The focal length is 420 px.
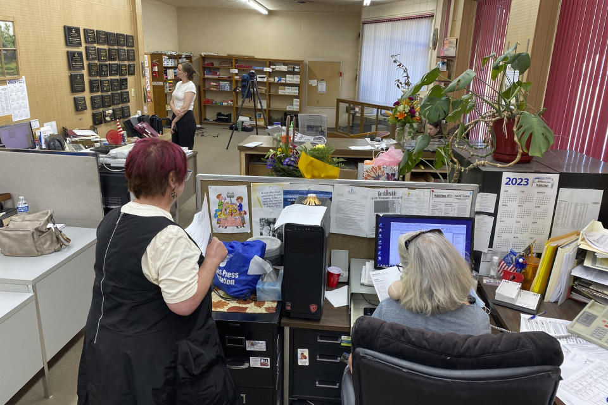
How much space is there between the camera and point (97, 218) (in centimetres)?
289

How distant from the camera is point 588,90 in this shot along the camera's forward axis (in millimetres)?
2863

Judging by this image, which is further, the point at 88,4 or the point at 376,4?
the point at 376,4

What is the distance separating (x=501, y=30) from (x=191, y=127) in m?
3.96

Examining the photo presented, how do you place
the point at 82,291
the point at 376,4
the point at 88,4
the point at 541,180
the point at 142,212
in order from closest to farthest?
the point at 142,212, the point at 541,180, the point at 82,291, the point at 88,4, the point at 376,4

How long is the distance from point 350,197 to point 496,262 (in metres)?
0.81

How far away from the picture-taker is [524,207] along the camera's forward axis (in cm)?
206

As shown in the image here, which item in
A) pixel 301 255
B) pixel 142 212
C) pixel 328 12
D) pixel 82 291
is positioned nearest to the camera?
pixel 142 212

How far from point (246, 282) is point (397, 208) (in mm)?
826

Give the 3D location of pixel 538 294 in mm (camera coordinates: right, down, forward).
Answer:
(1058, 417, 1885)

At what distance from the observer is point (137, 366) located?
1.33 metres

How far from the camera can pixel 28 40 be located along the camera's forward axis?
161 inches

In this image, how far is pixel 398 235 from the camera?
1.97 metres

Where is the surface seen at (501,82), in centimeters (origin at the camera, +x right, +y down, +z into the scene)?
(97, -59, 203)

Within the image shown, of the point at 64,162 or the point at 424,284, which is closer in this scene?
the point at 424,284

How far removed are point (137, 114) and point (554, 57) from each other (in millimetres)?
4773

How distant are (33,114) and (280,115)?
7.19m

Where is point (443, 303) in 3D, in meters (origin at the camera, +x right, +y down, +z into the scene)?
(0.44, 0.32, 1.32)

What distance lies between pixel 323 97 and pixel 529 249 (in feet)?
28.8

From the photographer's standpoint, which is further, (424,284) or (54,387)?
(54,387)

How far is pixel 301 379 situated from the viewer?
191 centimetres

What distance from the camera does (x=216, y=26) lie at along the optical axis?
34.5 ft

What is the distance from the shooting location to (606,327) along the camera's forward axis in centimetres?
163
